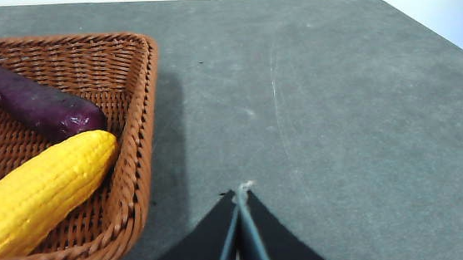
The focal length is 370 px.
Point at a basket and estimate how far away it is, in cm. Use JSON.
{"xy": [134, 134], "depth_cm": 25.0}
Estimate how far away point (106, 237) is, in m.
0.176
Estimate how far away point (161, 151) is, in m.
0.335
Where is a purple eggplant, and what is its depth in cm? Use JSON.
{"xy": [41, 105], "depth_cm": 29.9}
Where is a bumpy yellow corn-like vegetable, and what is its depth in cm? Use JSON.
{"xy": [32, 192], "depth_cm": 21.9}
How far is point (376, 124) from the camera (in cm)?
37.7
